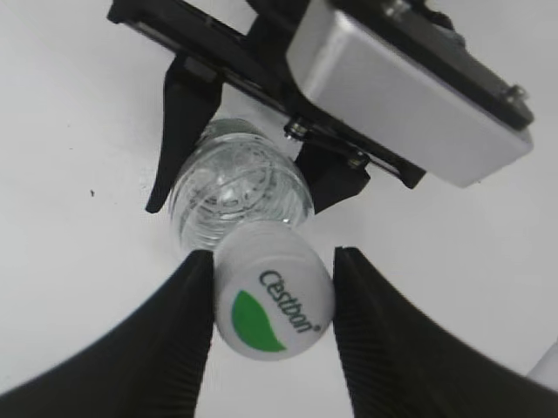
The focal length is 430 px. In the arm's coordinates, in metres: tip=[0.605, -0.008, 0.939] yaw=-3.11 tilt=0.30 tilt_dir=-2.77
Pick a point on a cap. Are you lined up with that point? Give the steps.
Cap: at (272, 303)
Going straight down, the gripper lands at: (277, 282)
Offset right in the picture ≈ -0.007 m
Offset up in the picture ≈ 0.005 m, ignoring height (the point only appears below the landing spot because of the viewpoint)
Picture right, in the arm's axes = (cos(yaw), sin(yaw)) = (cos(-3.11), sin(-3.11)) = (-1.000, -0.032)
Picture up, in the arm's axes = (-sin(yaw), cos(yaw)) = (0.032, -1.000)
Move = offset right × picture right + offset up × picture up = -0.007 × (-1.000, -0.032) + 0.005 × (0.032, -1.000) = (0.007, -0.005) m
New position = tip + move = (0.605, -0.008) + (0.007, -0.005) = (0.612, -0.013) m
Distance to move = √(0.007² + (-0.005)²) = 0.009 m
Lined up (within 0.02 m)? 0.009 < 0.02, so yes
